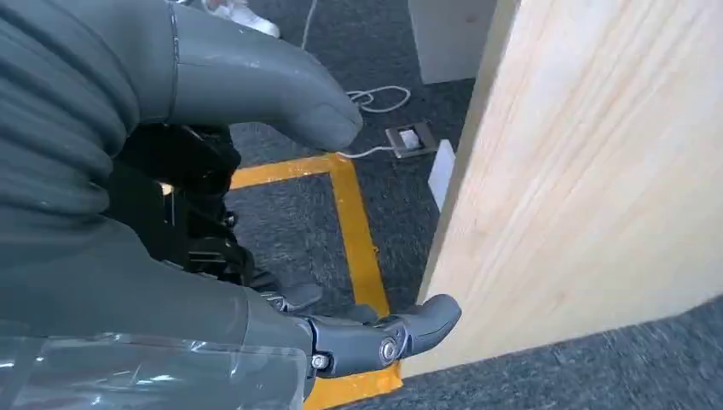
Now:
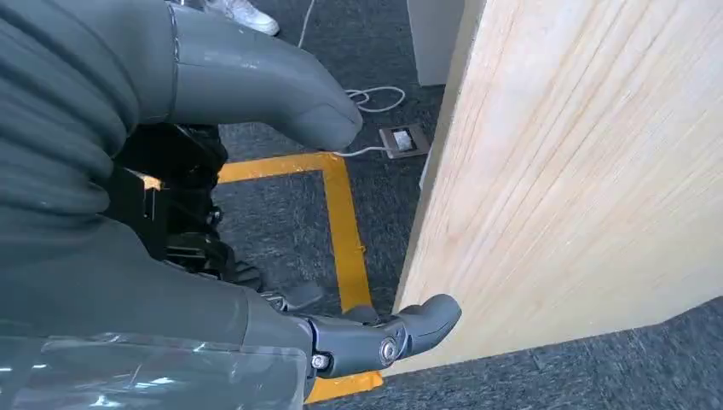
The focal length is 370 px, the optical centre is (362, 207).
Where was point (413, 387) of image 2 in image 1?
[433, 387]
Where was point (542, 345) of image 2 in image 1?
[564, 340]
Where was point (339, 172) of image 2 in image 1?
[348, 173]
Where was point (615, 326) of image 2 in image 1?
[636, 318]
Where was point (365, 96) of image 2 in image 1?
[369, 97]
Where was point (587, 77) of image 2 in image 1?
[627, 54]
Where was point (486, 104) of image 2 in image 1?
[523, 87]
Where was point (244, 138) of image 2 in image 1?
[251, 144]
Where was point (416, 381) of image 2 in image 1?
[436, 381]
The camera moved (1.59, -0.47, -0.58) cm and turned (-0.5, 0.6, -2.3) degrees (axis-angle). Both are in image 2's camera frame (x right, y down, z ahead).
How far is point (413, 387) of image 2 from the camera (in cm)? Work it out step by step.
Same point in image 1: (433, 387)
Lens distortion: small
With the camera's turn undone = (433, 387) rotated by (0.5, -0.6, 2.3) degrees = (422, 385)
Shift in x = 422 − 413 = 9 px, too small to triangulate
Depth by eye ≈ 65.0 cm
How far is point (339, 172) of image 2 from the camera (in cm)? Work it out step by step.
Same point in image 1: (348, 173)
Lens distortion: small
With the camera's turn undone = (348, 173) rotated by (0.5, -0.6, 2.3) degrees = (346, 169)
Shift in x = 346 − 339 = 7 px, too small to triangulate
Depth by eye ≈ 91.5 cm
